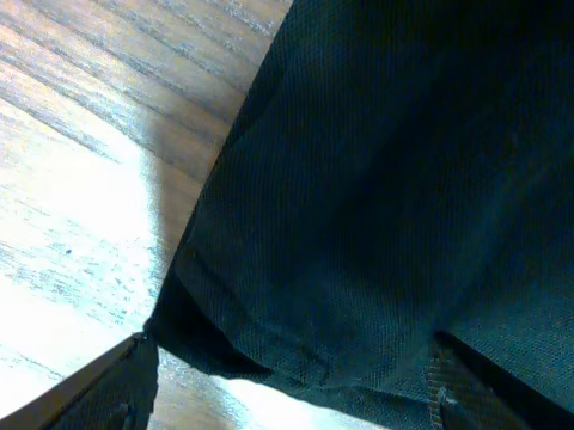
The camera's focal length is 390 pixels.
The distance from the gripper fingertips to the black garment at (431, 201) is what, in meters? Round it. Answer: Approx. 0.05 meters
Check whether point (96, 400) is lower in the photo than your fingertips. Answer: Yes
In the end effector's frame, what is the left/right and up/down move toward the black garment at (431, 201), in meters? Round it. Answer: 0.03 meters right and 0.04 meters up
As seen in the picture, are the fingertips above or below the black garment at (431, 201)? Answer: Below
